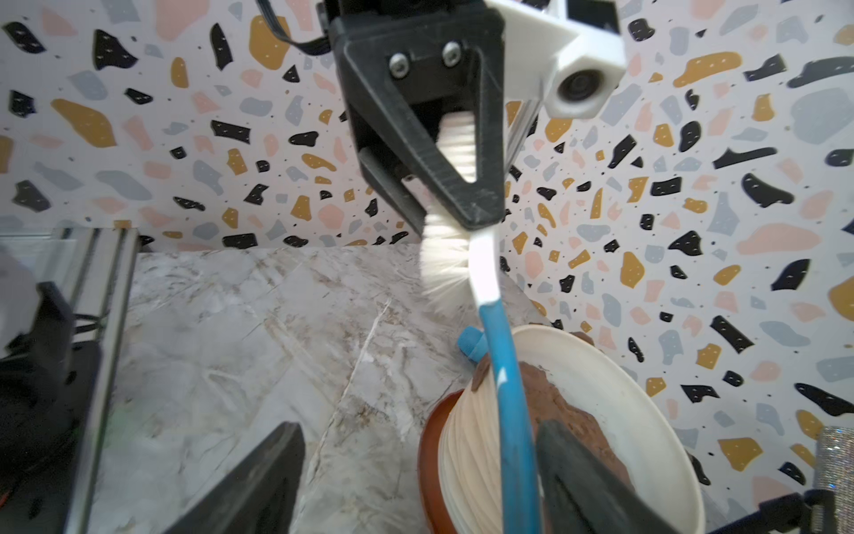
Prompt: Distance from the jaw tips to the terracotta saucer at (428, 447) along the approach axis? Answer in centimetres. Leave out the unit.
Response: 16.9

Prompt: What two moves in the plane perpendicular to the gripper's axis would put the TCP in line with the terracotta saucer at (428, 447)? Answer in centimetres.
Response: right 0.7, down 25.8

